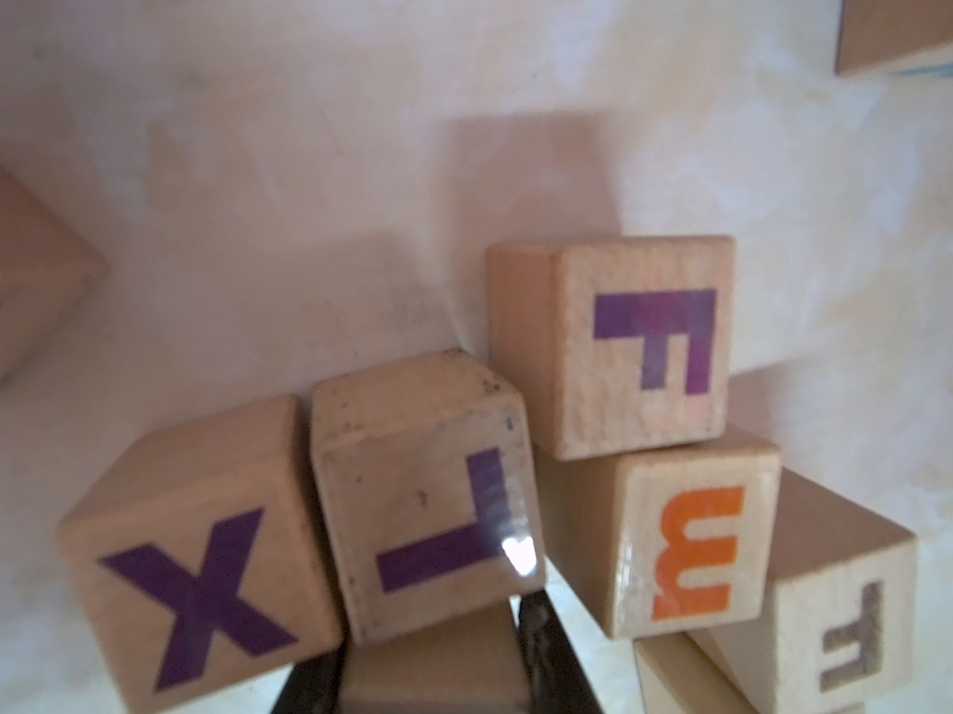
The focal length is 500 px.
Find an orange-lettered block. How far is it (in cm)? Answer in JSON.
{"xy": [657, 523], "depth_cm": 7.7}
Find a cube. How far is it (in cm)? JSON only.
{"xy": [189, 538], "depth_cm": 6.3}
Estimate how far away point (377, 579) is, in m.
0.07
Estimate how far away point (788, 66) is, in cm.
10.0
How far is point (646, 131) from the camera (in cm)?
9.6
